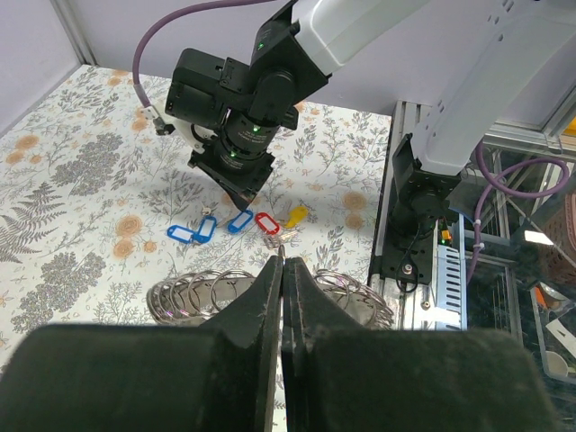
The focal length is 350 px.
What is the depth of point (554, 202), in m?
0.671
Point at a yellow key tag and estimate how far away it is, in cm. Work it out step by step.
Location: (299, 213)
Endpoints: (285, 227), (305, 207)
Size in pixels = sqrt((305 - 285)^2 + (227 - 207)^2) = 28 px
Physical size ≈ 4.7 cm
Distance = focal length * physical size / size in pixels = 350 * 4.7 / 28 = 58.8 cm
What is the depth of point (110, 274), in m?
0.488
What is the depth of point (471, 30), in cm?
59.4
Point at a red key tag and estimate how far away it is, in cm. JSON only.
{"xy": [268, 225], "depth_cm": 53.5}
